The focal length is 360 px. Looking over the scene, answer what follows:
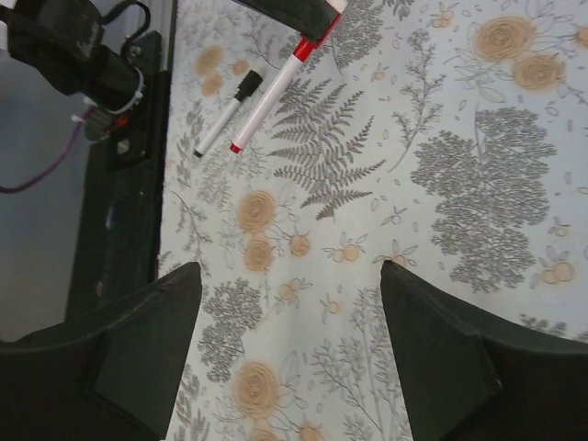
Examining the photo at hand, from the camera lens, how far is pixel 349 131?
30.5 cm

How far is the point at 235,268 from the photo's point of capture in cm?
31.5

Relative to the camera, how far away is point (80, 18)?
35.2 centimetres

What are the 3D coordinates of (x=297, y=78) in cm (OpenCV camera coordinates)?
(0.3, -14.1, 34.9)

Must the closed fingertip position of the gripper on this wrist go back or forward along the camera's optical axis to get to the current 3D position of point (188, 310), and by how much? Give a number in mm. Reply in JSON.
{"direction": "back", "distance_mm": 19}

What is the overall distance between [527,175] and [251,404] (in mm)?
254

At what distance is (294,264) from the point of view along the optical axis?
0.291 meters

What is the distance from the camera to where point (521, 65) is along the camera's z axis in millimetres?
257

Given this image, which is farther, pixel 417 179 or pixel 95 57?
pixel 95 57

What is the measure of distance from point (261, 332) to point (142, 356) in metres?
0.202

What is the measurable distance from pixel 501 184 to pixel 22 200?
1.984 ft

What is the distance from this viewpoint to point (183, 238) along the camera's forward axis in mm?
353

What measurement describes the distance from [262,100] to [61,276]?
0.350m

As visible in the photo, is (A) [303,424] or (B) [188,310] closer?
(B) [188,310]

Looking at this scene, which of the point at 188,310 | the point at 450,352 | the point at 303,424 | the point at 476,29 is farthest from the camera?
the point at 476,29

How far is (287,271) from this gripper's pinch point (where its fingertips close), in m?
0.144

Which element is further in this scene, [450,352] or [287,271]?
[287,271]

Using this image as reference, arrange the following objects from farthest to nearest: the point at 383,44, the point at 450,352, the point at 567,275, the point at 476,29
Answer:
the point at 383,44 → the point at 476,29 → the point at 567,275 → the point at 450,352

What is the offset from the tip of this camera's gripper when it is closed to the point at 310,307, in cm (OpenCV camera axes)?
(1.3, 4.4, 12.5)

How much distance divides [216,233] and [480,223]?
0.722ft

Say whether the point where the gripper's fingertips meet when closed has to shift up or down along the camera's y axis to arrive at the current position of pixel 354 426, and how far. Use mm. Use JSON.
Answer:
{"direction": "down", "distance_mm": 114}

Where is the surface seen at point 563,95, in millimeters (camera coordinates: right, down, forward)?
(180, -87, 239)

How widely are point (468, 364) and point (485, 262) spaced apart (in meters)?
0.179

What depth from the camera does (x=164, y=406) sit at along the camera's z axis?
0.108 metres

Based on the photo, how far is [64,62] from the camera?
1.183 ft

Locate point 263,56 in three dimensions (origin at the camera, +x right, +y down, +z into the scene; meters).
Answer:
(-0.033, -0.177, 0.379)

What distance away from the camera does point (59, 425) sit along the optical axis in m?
0.064
